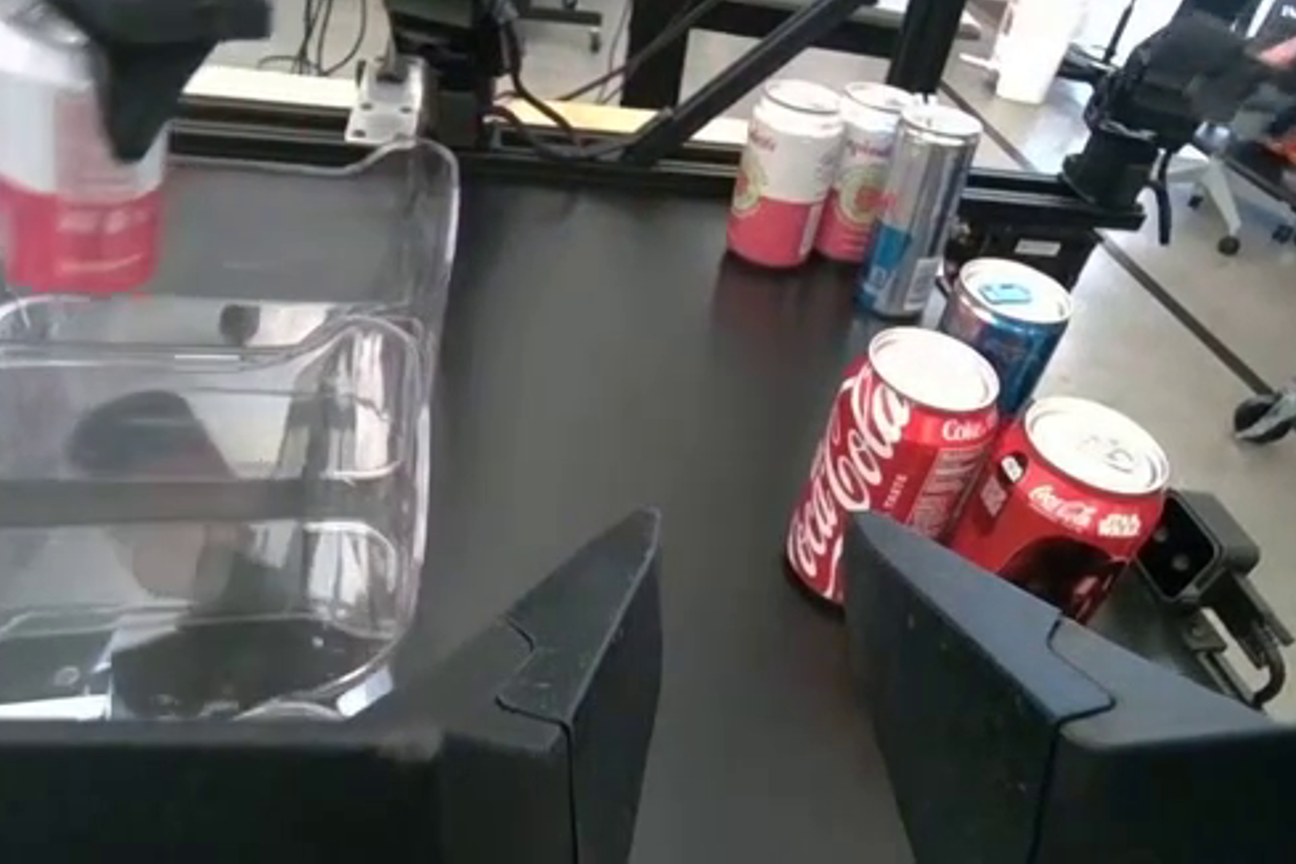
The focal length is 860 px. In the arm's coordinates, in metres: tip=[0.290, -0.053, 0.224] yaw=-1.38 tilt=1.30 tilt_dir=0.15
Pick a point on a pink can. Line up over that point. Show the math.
Pink can: pixel (72, 147)
Spot straight below the gripper: below the image
Gap right in the image: about -0.252 m
Gap up in the image: about 0.258 m
Image right, in the arm's axes = (cos(yaw), sin(yaw)) = (cos(-1.38), sin(-1.38)) = (0.190, -0.982)
Image up, in the arm's axes = (-sin(yaw), cos(yaw)) = (0.982, 0.190)
Move = gap right * image right + gap up * image up = -0.252 * (0.190, -0.982) + 0.258 * (0.982, 0.190) = (0.205, 0.296) m
Target = tip + move = (0.290, -0.053) + (0.205, 0.296) = (0.495, 0.243) m
Length of the move = sqrt(0.205^2 + 0.296^2) = 0.360 m
Already lined up (within 0.02 m)? 0.360 >= 0.02, so no
